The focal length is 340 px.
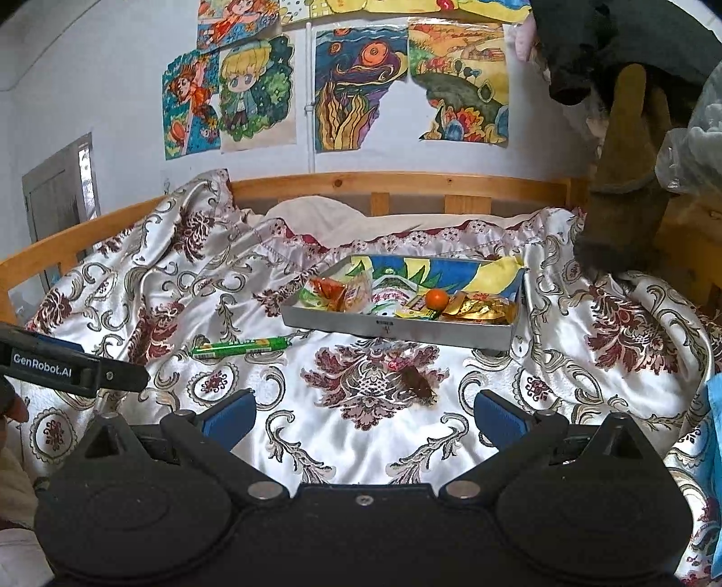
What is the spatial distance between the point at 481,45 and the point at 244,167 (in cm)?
77.0

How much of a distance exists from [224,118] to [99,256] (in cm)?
60.7

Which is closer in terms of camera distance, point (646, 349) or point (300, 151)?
point (646, 349)

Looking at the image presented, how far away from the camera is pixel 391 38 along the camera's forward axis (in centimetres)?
67.8

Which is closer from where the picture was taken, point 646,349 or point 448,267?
point 646,349

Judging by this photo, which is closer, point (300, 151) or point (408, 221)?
point (408, 221)

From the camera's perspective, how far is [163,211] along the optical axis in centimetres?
63.3

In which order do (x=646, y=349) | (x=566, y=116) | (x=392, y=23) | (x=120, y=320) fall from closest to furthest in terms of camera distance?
(x=646, y=349) < (x=120, y=320) < (x=566, y=116) < (x=392, y=23)

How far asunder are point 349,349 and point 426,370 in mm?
108

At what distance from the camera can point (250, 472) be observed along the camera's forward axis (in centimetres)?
6.1

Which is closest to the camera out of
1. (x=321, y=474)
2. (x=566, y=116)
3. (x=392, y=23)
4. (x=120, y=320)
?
(x=321, y=474)

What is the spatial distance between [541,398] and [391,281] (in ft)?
1.086

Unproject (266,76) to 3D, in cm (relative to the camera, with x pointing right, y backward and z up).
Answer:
(-28.6, -77.5, 68.3)

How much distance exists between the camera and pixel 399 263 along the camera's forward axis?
676 mm

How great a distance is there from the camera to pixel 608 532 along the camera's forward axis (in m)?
0.036

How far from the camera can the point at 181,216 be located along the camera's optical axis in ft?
2.130

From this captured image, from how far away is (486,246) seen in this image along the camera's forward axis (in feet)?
2.201

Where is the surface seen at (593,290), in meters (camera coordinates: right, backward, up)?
(0.343, -0.422, 0.033)

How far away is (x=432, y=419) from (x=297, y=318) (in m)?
0.278

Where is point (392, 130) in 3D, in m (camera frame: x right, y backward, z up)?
(0.072, -0.801, 0.482)

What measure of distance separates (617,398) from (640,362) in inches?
2.14

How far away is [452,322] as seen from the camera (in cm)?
40.7

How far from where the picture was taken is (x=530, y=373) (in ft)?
1.181
